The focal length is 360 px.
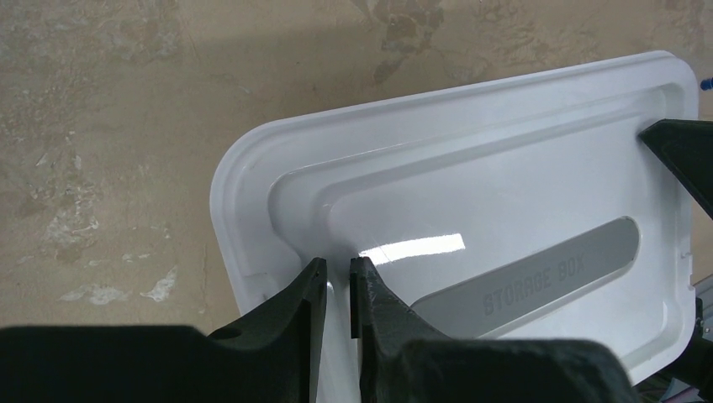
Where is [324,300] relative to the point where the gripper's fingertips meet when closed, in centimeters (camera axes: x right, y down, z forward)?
(-0.6, 0.9, -2.1)

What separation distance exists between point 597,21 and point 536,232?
33.4 cm

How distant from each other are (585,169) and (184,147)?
0.26 metres

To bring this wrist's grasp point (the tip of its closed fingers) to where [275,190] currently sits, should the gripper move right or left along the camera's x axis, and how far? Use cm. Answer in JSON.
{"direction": "left", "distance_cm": 2.5}

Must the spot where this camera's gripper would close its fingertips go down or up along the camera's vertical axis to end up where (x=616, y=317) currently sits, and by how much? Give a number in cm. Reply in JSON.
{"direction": "down", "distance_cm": 4.6}

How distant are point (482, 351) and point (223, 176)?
0.392ft

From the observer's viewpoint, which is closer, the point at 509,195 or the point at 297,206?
the point at 297,206

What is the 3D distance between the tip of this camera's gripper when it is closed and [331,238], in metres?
0.01

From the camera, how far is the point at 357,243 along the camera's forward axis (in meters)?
0.15

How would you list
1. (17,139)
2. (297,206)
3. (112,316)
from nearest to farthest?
(297,206)
(17,139)
(112,316)

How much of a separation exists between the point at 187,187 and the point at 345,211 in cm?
16.6

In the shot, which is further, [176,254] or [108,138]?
[176,254]

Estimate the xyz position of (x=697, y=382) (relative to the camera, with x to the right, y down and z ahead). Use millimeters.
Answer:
(411, 218, 440)

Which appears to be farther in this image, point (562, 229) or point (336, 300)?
point (562, 229)

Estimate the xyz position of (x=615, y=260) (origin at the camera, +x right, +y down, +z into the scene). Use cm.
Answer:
(15.3, 3.4, 21.6)

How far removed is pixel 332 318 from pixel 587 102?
171 millimetres

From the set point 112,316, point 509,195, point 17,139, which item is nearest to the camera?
point 509,195

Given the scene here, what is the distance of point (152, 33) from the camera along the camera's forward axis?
0.24 m

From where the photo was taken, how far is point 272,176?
0.14m

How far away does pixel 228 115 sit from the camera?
0.875 feet

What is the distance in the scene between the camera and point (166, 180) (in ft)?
0.85

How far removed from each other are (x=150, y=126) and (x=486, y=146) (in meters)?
0.22

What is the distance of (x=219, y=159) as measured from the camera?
26.9 centimetres

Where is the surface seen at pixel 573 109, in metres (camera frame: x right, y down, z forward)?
(0.111, -0.050, 0.188)

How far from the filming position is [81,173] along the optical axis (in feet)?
0.78

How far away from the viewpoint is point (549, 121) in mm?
183

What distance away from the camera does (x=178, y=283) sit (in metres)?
0.27
